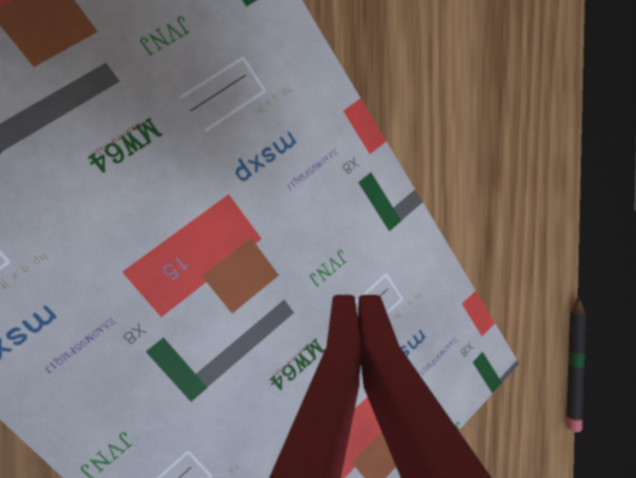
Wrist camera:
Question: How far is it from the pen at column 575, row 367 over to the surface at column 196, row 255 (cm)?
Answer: 24.7cm

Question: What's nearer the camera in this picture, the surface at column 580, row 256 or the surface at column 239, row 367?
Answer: The surface at column 239, row 367

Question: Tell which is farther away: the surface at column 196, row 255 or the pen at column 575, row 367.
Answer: The pen at column 575, row 367

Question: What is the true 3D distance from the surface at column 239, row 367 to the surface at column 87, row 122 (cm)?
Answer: 12.5cm

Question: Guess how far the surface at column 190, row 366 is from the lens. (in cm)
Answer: 20.2cm

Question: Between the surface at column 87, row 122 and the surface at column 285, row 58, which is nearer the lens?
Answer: The surface at column 87, row 122

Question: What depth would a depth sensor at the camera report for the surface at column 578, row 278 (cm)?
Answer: 158.3cm

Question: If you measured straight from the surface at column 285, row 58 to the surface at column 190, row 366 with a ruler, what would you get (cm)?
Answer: 14.9cm

